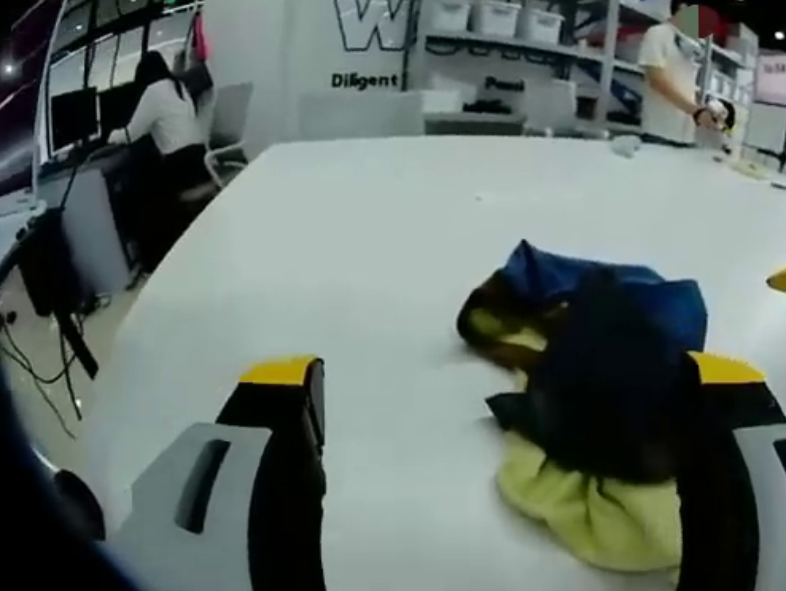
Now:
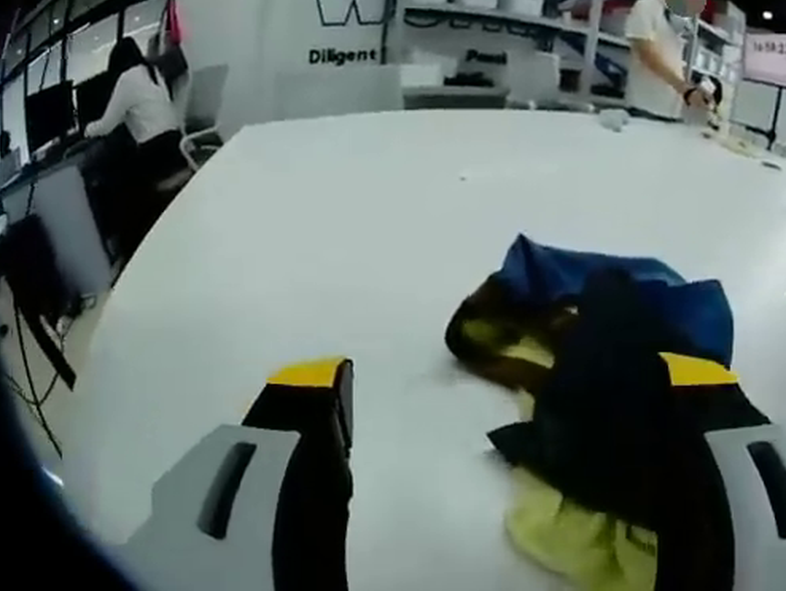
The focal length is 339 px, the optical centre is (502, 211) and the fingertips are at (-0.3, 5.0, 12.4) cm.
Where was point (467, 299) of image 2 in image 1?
[475, 290]
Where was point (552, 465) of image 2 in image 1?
[543, 431]
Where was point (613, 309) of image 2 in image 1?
[599, 303]
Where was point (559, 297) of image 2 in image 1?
[553, 294]
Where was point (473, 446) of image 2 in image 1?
[472, 415]
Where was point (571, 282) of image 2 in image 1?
[565, 282]
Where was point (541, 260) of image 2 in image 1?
[541, 263]
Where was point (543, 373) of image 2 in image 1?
[536, 355]
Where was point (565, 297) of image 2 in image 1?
[559, 294]
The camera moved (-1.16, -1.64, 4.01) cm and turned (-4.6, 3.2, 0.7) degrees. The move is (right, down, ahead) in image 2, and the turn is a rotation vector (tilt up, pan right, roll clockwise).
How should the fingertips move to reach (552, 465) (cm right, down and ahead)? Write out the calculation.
Same point in image 1: (543, 431)
Lens distortion: too large to triangulate
Estimated depth ~ 13.2 cm
Right of the camera ~ 2.5 cm
Down from the camera ~ 12.6 cm
From the fingertips = (right, down, depth) - fingertips = (2.5, 12.6, 13.2) - (-0.3, 5.0, 12.4) = (2.8, 7.6, 0.8) cm
If I closed now, would that point be between the fingertips? no
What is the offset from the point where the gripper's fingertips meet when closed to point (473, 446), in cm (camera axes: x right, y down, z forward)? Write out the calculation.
Same point in image 1: (472, 415)
Lens distortion: too large to triangulate
Estimated depth ~ 15.2 cm
Right of the camera ~ -1.6 cm
Down from the camera ~ 12.8 cm
From the fingertips = (right, down, depth) - fingertips = (-1.6, 12.8, 15.2) - (-0.3, 5.0, 12.4) = (-1.3, 7.8, 2.8) cm
If I closed now, would that point be between the fingertips? no
